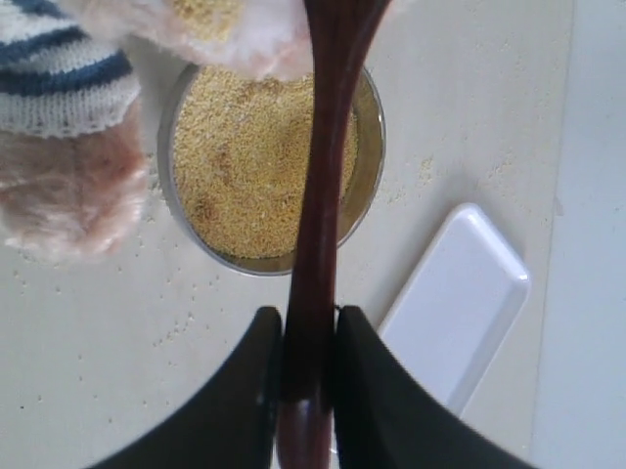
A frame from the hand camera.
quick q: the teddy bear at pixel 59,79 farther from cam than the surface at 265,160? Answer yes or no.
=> no
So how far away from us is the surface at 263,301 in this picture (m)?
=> approx. 0.352 m
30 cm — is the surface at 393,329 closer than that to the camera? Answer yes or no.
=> no
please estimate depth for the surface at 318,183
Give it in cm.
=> approx. 10.8 cm
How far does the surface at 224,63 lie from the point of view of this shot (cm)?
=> approx. 15.2 cm
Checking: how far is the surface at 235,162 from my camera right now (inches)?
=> approx. 10.4 in
